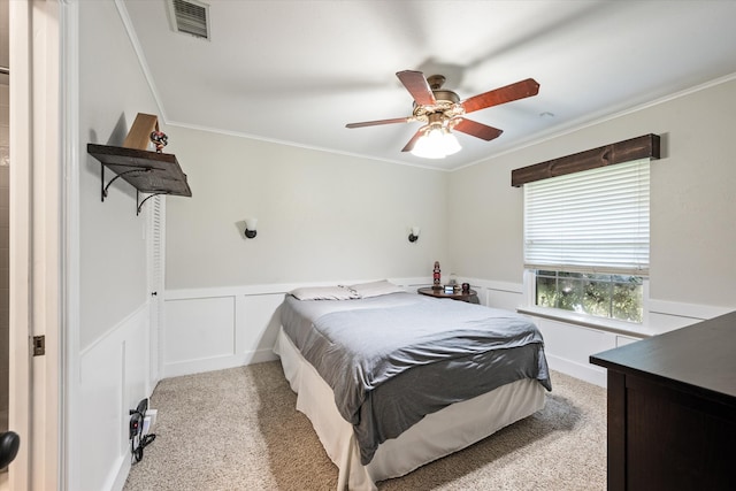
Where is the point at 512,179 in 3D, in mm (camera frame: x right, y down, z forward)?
(1773, -805, 3645)

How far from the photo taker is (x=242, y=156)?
331cm

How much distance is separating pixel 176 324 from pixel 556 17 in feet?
12.6

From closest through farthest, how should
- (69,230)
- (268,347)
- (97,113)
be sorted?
(69,230) < (97,113) < (268,347)

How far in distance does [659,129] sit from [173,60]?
12.6 ft

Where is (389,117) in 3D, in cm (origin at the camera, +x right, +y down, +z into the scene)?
(21, -123, 287)

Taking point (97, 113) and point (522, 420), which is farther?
point (522, 420)

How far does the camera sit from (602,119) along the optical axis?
2840 millimetres

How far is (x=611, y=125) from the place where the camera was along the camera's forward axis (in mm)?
2791

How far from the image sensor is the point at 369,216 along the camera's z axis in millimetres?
4102

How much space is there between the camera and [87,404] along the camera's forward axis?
3.88ft

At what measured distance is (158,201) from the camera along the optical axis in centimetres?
276

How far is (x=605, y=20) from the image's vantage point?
166cm

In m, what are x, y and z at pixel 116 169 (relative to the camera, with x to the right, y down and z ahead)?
(-1.23, -0.37, 1.45)

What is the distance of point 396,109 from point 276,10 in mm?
1329

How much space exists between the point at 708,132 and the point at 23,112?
13.0 ft

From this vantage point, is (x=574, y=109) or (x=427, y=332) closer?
(x=427, y=332)

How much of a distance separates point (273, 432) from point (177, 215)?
2.25 metres

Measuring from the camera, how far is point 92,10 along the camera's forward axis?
1264 mm

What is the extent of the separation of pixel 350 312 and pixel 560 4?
237 centimetres

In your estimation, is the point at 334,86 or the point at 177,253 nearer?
the point at 334,86

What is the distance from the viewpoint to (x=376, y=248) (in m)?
4.14

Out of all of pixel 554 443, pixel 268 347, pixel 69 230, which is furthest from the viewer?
pixel 268 347
